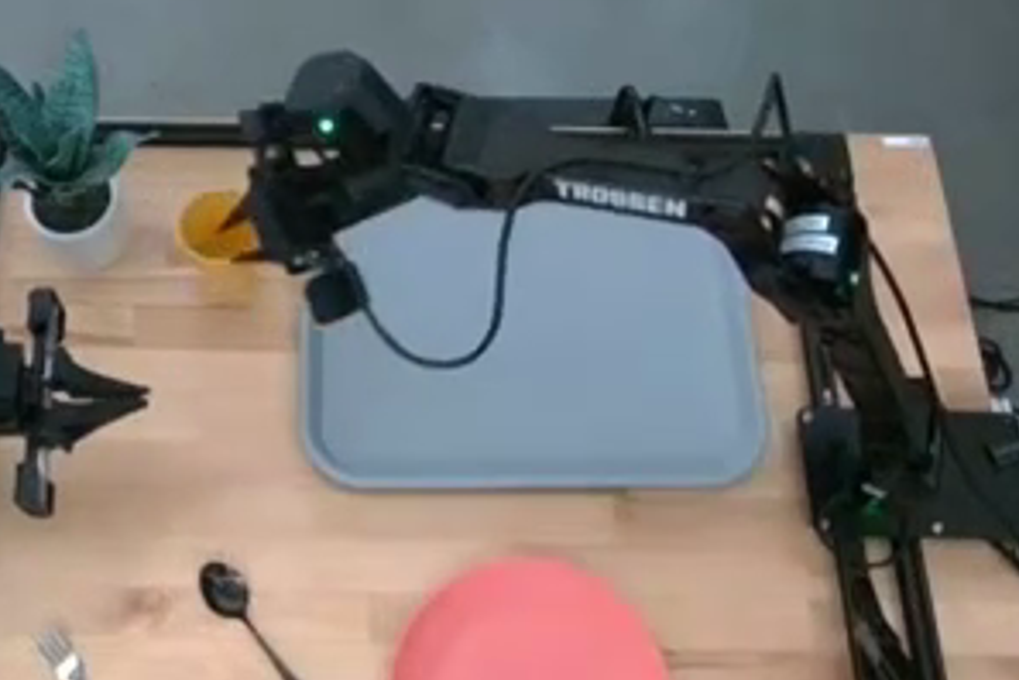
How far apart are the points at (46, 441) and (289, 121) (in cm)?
32.1
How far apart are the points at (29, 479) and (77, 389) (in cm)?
9.1
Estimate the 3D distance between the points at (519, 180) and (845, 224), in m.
0.22
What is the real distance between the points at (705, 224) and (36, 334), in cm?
53.1
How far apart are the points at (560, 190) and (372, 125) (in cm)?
14.2
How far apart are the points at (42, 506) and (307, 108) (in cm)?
35.9
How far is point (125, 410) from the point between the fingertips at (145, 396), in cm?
2.0
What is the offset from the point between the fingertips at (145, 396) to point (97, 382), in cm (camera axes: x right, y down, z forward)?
-3.7, -1.2, -0.9
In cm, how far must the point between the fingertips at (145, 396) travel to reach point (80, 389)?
5.4
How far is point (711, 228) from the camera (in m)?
0.73
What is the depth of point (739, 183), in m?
0.72
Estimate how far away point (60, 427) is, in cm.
85.3
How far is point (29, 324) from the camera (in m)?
0.88
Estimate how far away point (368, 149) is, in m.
0.80
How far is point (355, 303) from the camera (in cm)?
88.4
